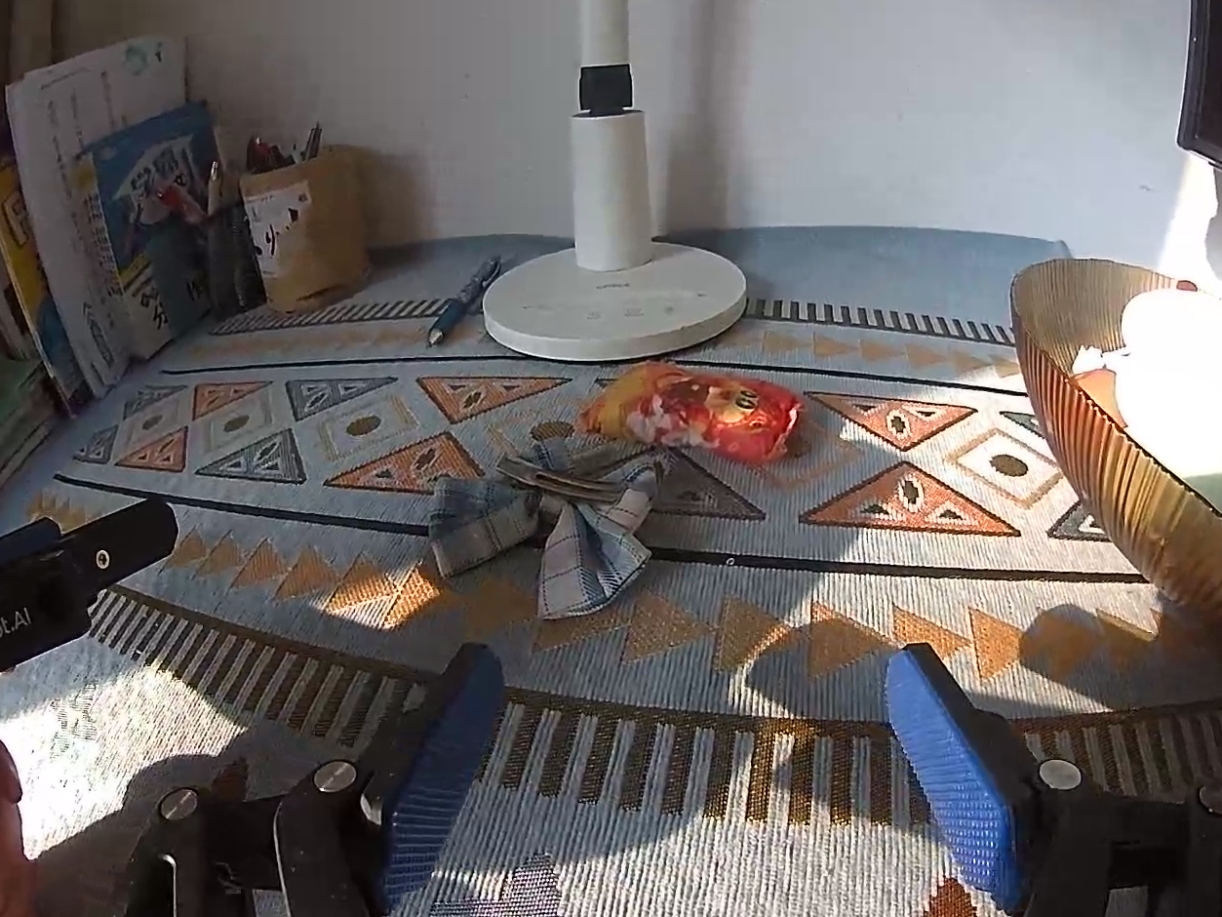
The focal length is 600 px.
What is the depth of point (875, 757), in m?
0.14
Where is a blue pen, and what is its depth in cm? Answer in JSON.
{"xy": [462, 299], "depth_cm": 35.2}
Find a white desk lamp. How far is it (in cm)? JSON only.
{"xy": [613, 290], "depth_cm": 33.4}
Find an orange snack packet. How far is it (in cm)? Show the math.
Location: (691, 414)
Endpoints: (600, 393), (797, 430)
Span in the image = sqrt((797 - 600)**2 + (430 - 393)**2) = 200 px
True span ~ 8.2 cm
Distance from the camera = focal length * true span / span in the image = 600 * 8.2 / 200 = 24.6 cm
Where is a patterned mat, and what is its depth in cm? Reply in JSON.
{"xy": [314, 426], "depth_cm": 26.4}
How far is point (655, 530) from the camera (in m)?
0.21
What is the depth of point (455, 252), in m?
0.43
